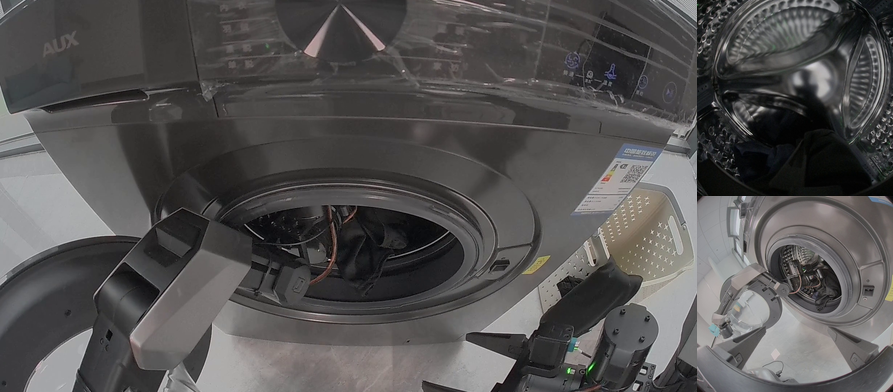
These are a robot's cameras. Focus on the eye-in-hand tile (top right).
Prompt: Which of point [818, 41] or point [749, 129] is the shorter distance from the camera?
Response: point [818, 41]

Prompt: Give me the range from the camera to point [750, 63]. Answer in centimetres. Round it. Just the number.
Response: 12

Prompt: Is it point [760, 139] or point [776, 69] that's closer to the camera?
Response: point [776, 69]

